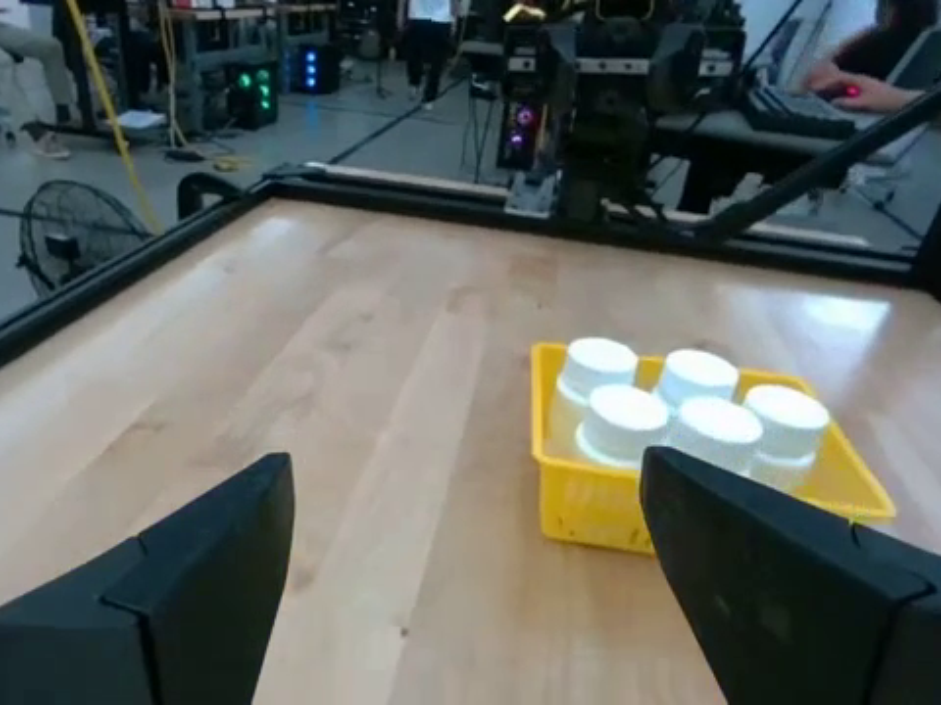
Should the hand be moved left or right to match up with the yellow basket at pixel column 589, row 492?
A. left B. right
B
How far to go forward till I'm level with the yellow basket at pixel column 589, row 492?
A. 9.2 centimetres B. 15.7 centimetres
B
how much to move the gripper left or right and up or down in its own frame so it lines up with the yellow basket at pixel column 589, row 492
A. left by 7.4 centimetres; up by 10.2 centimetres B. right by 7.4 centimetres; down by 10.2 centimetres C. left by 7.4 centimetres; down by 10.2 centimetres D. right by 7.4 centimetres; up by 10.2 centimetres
B
